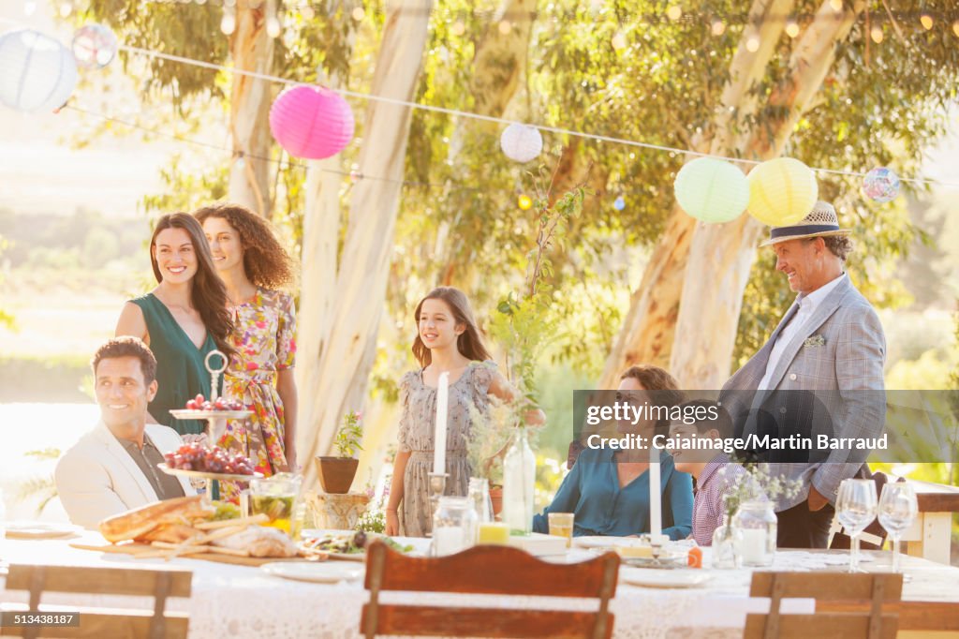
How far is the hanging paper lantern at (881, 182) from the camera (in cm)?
1048.4
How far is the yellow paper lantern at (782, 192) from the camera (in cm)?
865.6
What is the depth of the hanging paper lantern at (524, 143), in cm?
1117.2
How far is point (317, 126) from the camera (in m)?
9.094
